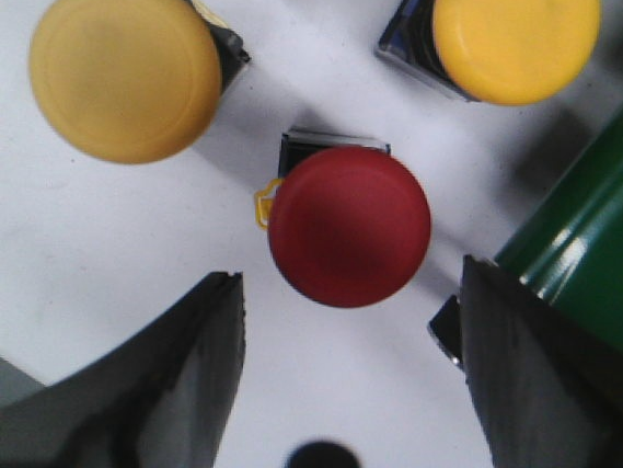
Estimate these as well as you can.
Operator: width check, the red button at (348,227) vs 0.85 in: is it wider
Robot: Yep.
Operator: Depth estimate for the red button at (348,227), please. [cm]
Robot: 12.5 cm.
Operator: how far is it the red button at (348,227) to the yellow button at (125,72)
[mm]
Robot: 58 mm.
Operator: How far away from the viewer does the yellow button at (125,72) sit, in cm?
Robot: 11.3 cm.
